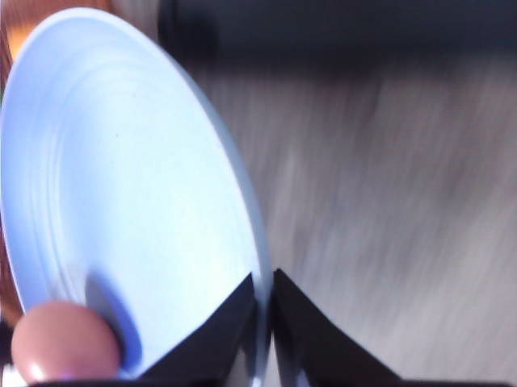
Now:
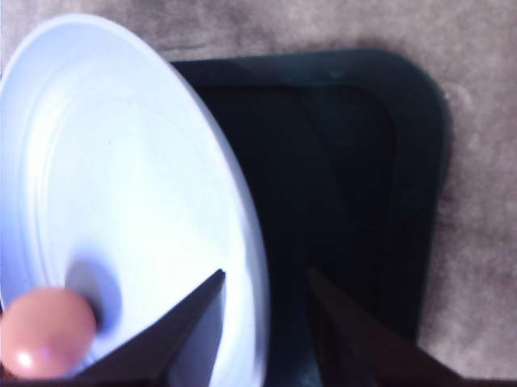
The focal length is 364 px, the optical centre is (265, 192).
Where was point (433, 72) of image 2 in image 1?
out of view
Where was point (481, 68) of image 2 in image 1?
out of view
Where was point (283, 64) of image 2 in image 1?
out of view
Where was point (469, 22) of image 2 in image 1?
out of view
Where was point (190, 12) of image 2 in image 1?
out of view
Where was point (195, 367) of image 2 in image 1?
on the gripper
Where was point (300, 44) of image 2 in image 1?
out of view
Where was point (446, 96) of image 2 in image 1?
out of view
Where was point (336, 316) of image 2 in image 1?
on the gripper
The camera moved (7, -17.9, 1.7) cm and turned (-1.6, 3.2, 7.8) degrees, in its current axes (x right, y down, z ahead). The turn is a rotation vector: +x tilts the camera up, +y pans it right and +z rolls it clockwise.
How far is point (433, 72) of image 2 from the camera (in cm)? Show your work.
Same point in image 1: out of view, so can't triangulate
Estimated depth ≈ 9.5 cm
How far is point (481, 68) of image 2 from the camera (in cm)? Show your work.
Same point in image 1: out of view, so can't triangulate
Estimated depth ≈ 8.9 cm
